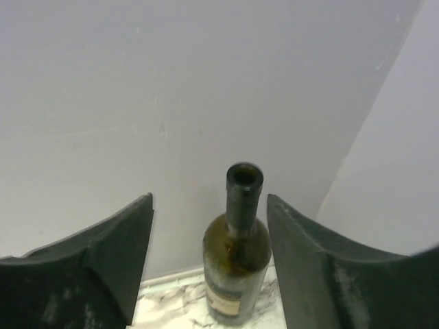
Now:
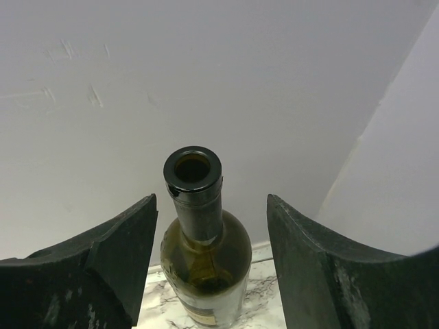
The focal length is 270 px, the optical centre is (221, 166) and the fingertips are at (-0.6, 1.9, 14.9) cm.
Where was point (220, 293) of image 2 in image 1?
[248, 276]
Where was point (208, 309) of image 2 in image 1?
[238, 291]
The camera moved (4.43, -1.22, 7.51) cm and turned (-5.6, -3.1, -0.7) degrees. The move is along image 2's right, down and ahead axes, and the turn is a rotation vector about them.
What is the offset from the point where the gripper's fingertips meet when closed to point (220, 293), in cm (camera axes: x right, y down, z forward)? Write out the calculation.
In image 1: (248, 276)
Lens distortion: small
Without the rotation = (248, 276) rotated by (5.6, 3.1, 0.7) degrees = (261, 247)
Parallax in y = 247 - 293 = -46 px
Pixels from centre = 247 - 166 = 81 px
Depth = (focal length × move down - pixels from centre × move ahead) / parallax = (270 × (-1.22) - 81 × 7.51) / (-46) = (-329.4 - 608.31) / (-46) = -937.71 / (-46) = 20.4 cm
Right of the camera = (x - centre x) × depth / focal length = (220 - 221) × 20.4 / 270 = -0.1 cm
Down from the camera = (y - centre y) × depth / focal length = (293 - 166) × 20.4 / 270 = 9.6 cm
Offset = (right, down, depth) - fingertips = (-0.1, 9.6, 20.4) - (-0.6, 1.9, 14.9) = (0.5, 7.7, 5.5) cm
Between the fingers? no
